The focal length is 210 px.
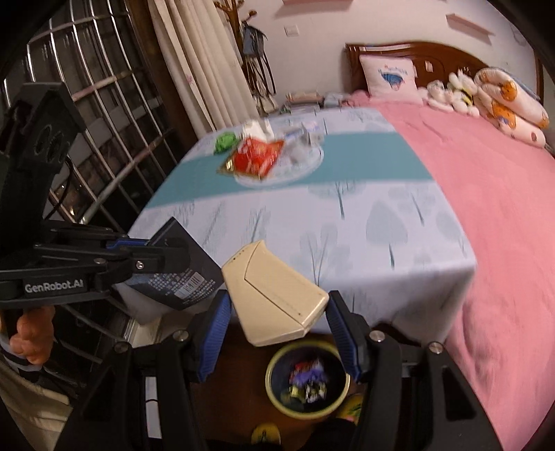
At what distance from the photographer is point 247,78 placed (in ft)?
3.447

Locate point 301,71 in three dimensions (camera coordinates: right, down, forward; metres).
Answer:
(0.173, -1.240, 1.203)

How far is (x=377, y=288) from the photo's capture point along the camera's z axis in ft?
0.766

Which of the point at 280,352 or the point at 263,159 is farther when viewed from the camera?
the point at 280,352

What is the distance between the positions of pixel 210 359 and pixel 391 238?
0.821 feet

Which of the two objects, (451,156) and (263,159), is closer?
(263,159)

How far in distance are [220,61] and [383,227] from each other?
1.055 metres

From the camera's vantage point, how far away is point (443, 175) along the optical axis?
1.593ft

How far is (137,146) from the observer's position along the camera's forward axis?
679mm

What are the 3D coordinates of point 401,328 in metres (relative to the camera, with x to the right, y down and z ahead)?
(0.233, 0.169, 0.327)

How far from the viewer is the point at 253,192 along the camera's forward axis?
0.385 meters

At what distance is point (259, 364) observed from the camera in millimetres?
761

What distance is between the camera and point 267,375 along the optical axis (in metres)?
0.524

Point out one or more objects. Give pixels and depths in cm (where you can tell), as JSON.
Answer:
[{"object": "yellow-rimmed trash bin", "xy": [307, 378], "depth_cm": 61.2}, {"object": "barred window", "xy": [104, 139]}, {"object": "beige box", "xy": [274, 295], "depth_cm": 10.9}]

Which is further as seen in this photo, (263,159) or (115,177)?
(115,177)

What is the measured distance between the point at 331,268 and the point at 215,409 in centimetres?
86.3

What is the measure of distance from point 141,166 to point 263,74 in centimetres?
95.9

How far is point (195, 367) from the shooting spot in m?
0.065
